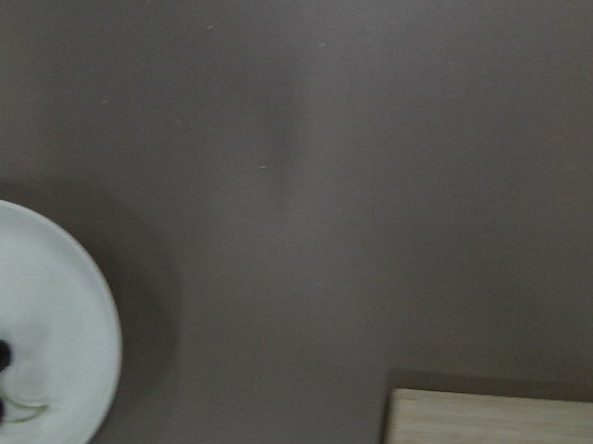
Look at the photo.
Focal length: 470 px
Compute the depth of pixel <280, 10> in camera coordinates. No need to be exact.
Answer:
344 mm
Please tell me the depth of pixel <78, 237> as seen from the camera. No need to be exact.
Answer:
341 mm
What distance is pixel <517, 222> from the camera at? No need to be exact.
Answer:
360 mm
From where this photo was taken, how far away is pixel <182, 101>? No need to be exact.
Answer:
342 mm
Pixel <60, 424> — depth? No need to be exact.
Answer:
340 mm
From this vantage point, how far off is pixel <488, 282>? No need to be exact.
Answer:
361 mm
